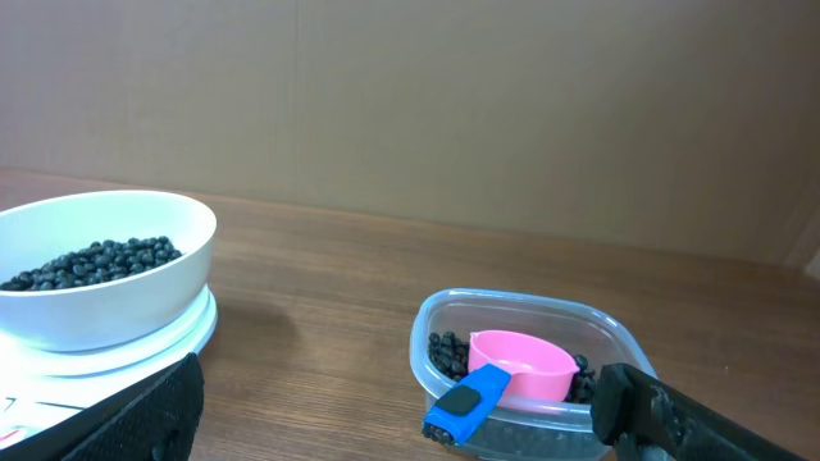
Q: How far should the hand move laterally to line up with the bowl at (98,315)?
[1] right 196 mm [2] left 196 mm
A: [2] left 196 mm
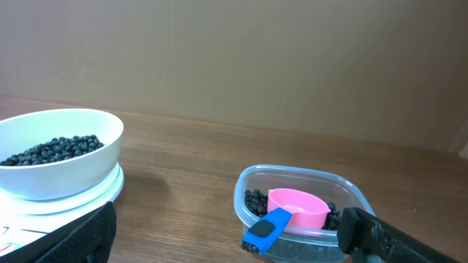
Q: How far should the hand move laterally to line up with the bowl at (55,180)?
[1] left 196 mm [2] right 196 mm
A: [1] left 196 mm
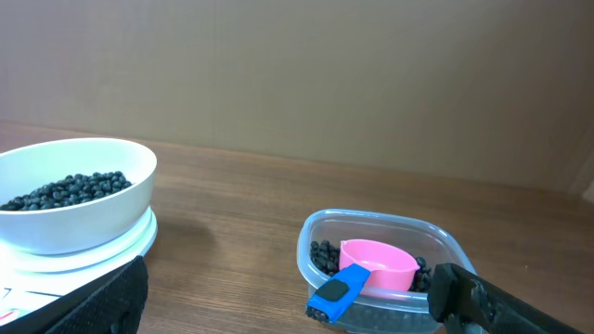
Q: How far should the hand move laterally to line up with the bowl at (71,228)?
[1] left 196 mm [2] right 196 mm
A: [1] left 196 mm
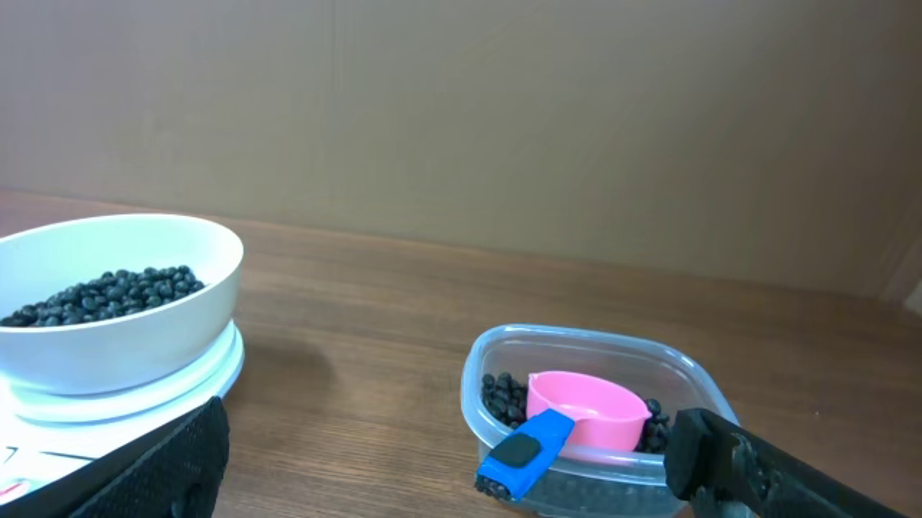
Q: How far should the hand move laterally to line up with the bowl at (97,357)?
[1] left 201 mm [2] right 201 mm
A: [1] left 201 mm
